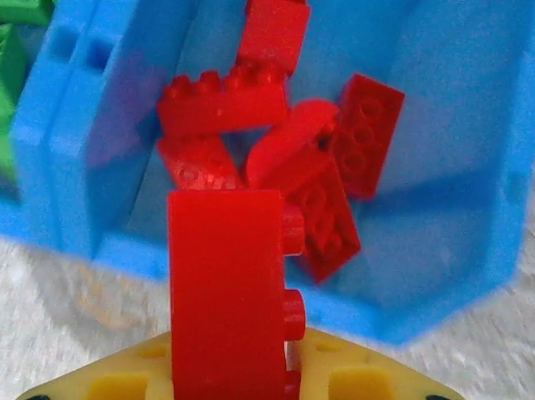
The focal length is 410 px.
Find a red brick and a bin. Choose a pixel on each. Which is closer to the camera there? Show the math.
Red brick: at (226, 301), depth ≈ 6.7 cm
Bin: at (76, 134), depth ≈ 12.0 cm
Comparison: 6.7 < 12.0
Closer: red brick
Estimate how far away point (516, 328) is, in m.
0.245
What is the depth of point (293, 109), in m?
0.209
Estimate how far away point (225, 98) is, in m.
0.196
